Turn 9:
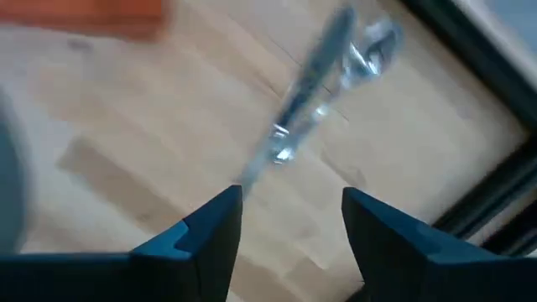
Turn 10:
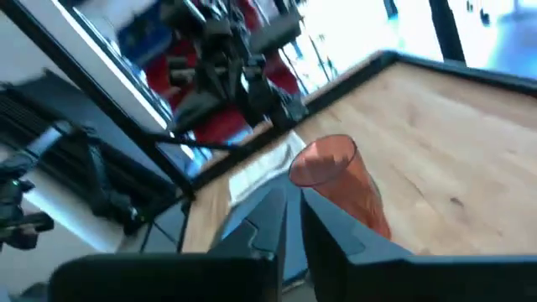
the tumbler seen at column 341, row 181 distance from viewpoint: 282mm
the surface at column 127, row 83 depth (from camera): 3190mm
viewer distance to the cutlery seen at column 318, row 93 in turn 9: 243mm
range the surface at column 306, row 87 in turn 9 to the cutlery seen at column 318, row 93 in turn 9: 12mm
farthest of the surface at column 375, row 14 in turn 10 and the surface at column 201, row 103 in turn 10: The surface at column 375, row 14 in turn 10
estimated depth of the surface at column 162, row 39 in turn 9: 233mm
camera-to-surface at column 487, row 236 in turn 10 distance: 314mm
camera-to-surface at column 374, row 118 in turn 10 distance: 613mm
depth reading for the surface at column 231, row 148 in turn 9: 256mm
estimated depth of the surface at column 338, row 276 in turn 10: 62mm
